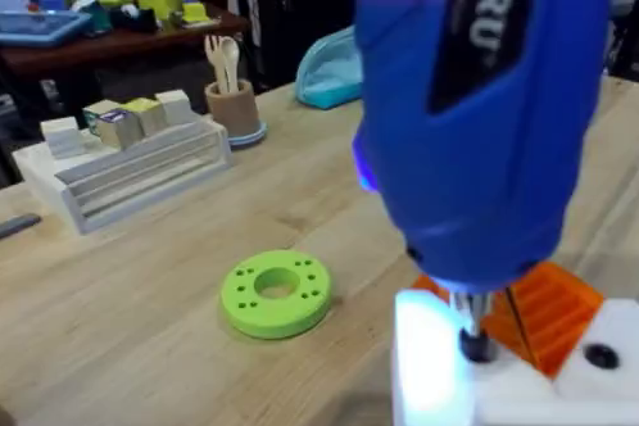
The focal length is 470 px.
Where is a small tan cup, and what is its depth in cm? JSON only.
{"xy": [232, 108], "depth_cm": 57.6}
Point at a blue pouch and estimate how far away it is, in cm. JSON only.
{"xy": [330, 69], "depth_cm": 69.7}
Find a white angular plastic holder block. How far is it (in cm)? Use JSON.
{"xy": [99, 185], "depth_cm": 47.2}
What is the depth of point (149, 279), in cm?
41.2
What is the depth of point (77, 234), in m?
0.459
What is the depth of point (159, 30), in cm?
138.5
